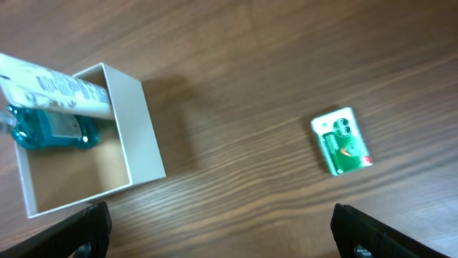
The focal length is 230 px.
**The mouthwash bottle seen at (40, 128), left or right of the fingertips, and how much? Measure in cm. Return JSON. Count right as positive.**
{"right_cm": -27.4}

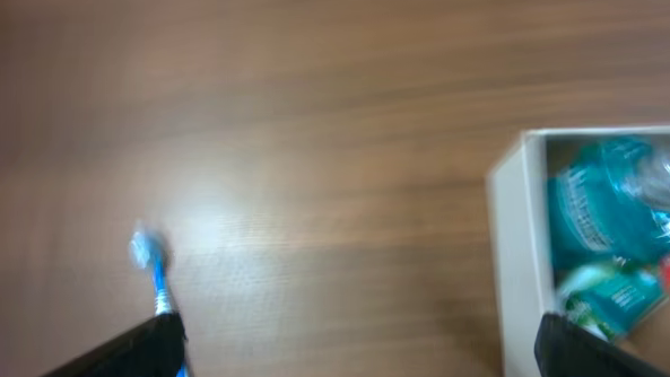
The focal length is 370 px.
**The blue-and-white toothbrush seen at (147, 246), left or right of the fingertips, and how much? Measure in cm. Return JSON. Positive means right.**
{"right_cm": -20.8}

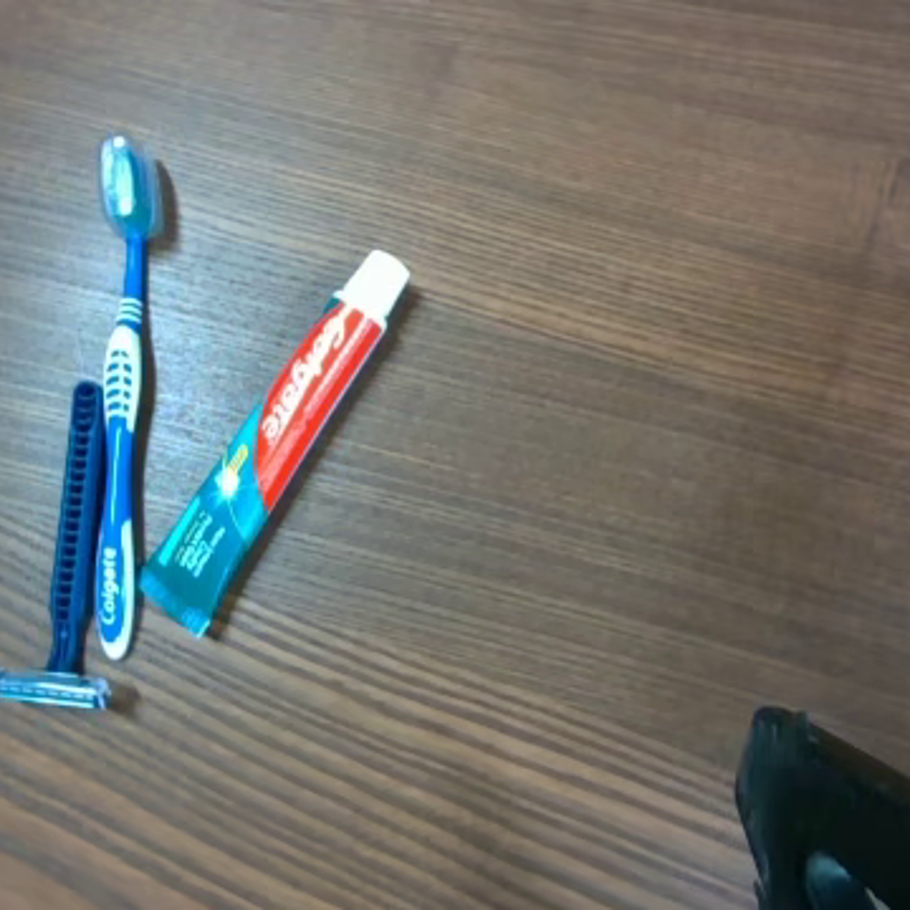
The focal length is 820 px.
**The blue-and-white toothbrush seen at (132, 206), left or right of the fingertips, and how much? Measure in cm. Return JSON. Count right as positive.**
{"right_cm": -7.8}

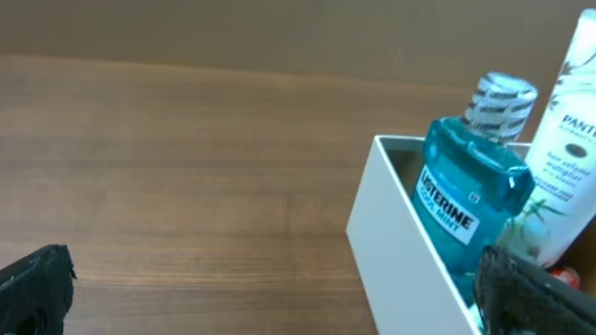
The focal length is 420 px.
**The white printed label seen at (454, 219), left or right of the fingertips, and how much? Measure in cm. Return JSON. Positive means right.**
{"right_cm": 11.6}

